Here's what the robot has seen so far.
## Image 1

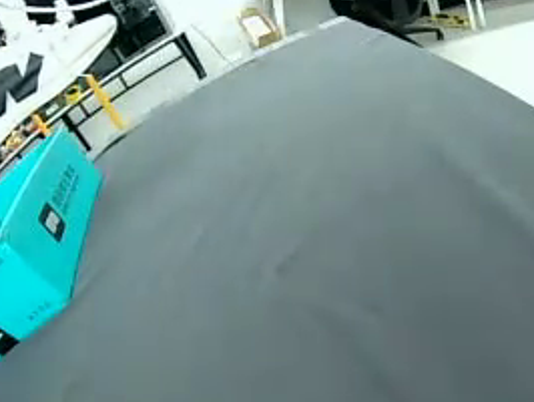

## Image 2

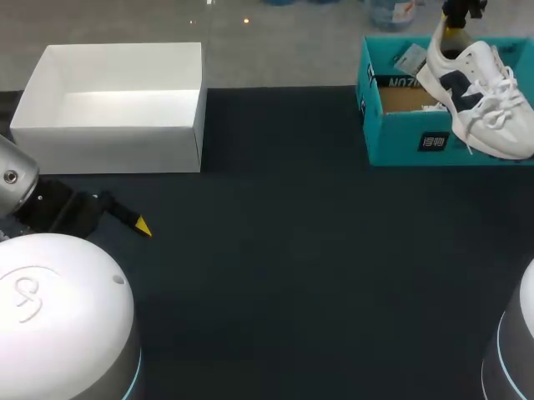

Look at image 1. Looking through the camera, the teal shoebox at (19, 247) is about 0.529 m away.
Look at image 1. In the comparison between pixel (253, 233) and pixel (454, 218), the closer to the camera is pixel (454, 218).
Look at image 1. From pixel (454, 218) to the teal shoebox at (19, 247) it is 0.554 m.
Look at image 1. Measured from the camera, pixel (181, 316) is 0.431 m away.
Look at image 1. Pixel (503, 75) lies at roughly 2.026 m from the camera.
